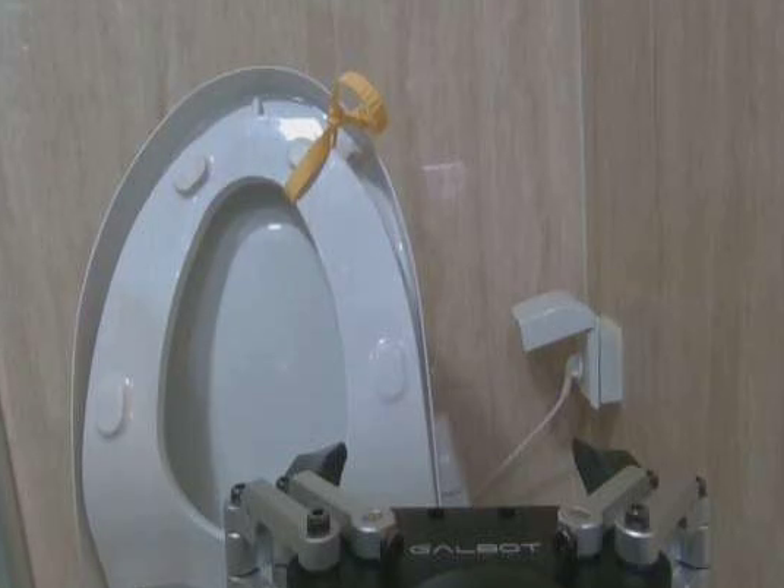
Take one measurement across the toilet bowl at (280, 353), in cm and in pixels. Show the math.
Physical span: about 39.6 cm
Edge pixels: (72, 394), (421, 327)
Apparent span = sqrt((421 - 72)^2 + (394 - 327)^2) = 355 px
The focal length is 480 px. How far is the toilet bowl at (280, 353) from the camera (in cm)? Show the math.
Distance from the camera = focal length * physical span / apparent span = 480 * 39.6 / 355 = 53.5 cm
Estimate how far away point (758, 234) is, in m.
0.395
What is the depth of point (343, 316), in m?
0.500
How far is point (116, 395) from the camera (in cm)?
50.5
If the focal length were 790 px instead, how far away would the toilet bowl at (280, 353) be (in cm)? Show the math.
Distance from the camera = focal length * physical span / apparent span = 790 * 39.6 / 355 = 88.1 cm
